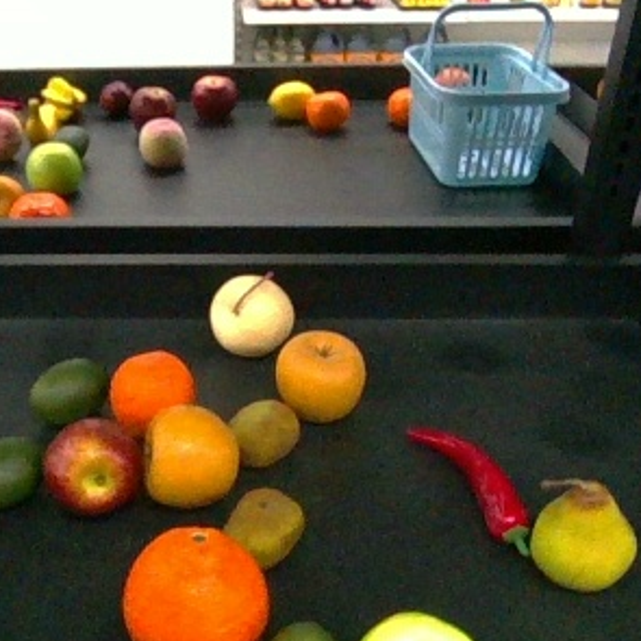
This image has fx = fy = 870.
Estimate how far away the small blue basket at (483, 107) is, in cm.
139.2
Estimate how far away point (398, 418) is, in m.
0.85
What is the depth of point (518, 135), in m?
1.34
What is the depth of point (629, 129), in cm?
98.1
